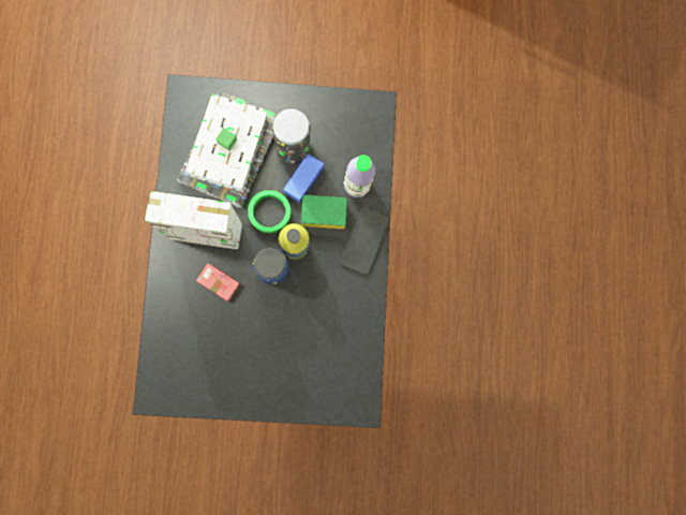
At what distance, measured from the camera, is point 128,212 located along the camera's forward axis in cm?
215.7

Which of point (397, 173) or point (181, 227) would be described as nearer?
point (181, 227)

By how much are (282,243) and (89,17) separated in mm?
1470

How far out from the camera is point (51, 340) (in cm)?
208.3

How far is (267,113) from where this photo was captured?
1.437 m

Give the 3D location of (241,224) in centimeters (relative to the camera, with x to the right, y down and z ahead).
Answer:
(-22.9, -7.4, 141.4)

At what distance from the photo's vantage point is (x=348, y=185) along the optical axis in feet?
4.508

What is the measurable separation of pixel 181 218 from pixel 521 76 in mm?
1580

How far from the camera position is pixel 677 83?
233.3cm

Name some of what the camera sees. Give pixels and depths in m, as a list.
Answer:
- phone [364, 240]: 1.421 m
- box [194, 220]: 1.201 m
- jar [270, 265]: 1.310 m
- cube [226, 138]: 1.353 m

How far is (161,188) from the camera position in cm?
142.2

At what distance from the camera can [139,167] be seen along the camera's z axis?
218.1 centimetres

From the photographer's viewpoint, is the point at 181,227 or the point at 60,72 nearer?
the point at 181,227

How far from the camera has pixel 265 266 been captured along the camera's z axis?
4.295 ft

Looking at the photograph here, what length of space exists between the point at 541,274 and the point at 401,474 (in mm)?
841

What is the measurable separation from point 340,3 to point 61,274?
4.521 feet

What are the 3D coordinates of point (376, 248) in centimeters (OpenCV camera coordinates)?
(7.6, -2.1, 142.0)

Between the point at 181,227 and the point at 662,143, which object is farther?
the point at 662,143
